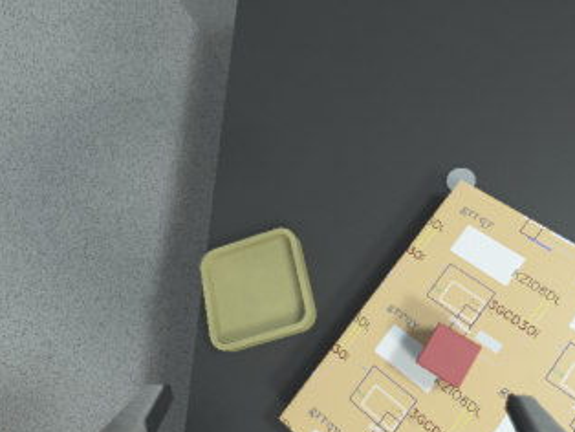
* **the coin left-right offset from the fingertips:** 11.1 cm right
* **end effector approach offset of the coin:** 30.9 cm
* **measured fingertip distance to the tray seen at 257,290:** 30.7 cm
* **depth to the block seen at 449,356:** 30.3 cm
* **side shift to align with the block seen at 449,356:** 7.6 cm right
